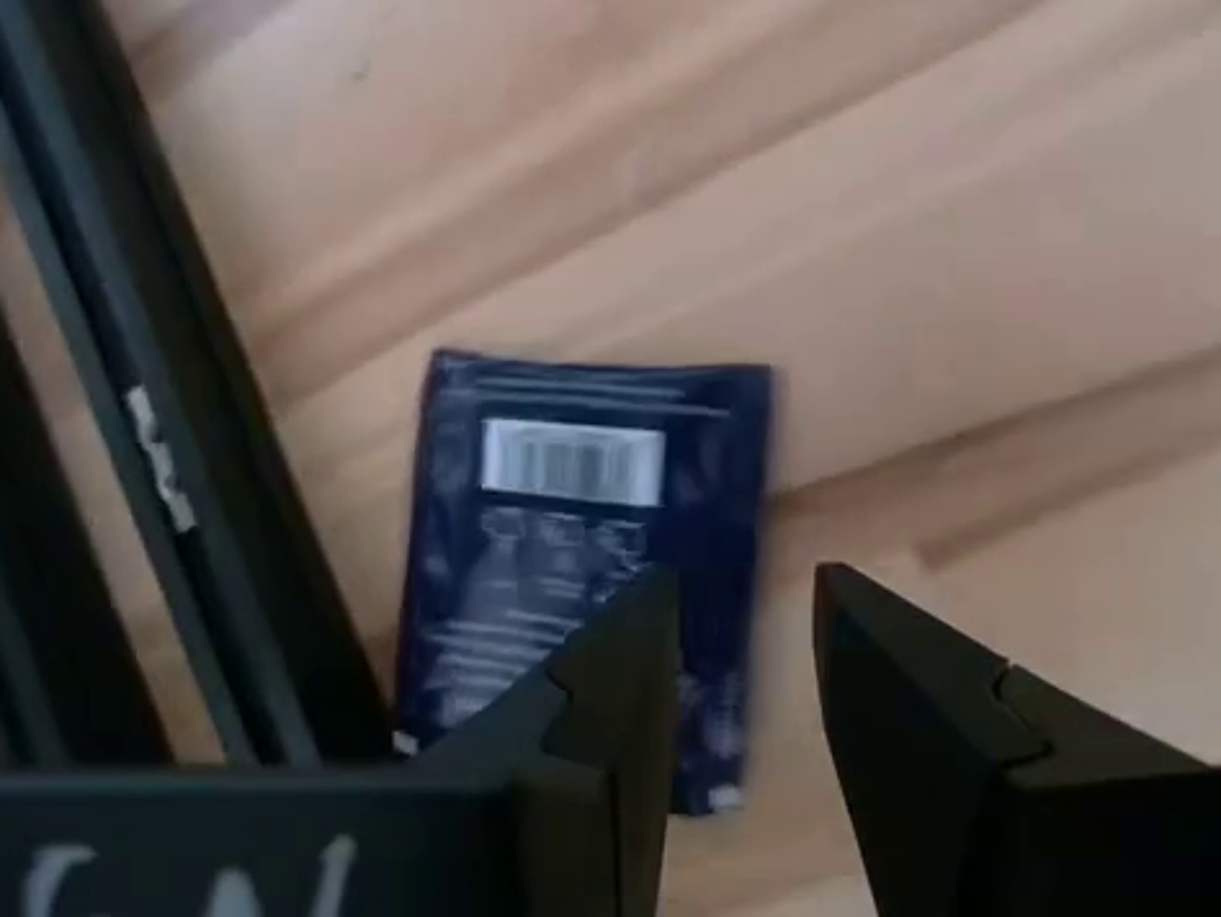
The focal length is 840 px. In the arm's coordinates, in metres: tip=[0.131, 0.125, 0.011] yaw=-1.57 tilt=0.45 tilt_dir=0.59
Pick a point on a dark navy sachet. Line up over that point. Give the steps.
Dark navy sachet: pixel (591, 464)
Going straight down, the gripper lands at: (780, 582)
Error right in the image: about -0.030 m
Error up in the image: about 0.019 m
Image right, in the arm's axes = (cos(yaw), sin(yaw)) = (cos(-1.57), sin(-1.57)) = (0.001, -1.000)
Image up, in the arm's axes = (-sin(yaw), cos(yaw)) = (1.000, 0.001)
Move = error right * image right + error up * image up = -0.030 * (0.001, -1.000) + 0.019 * (1.000, 0.001) = (0.019, 0.030) m
Target = tip + move = (0.131, 0.125) + (0.019, 0.030) = (0.150, 0.155) m
Length of the move = sqrt(0.019^2 + 0.030^2) = 0.036 m
Lined up already (within 0.02 m)? 0.036 >= 0.02, so no
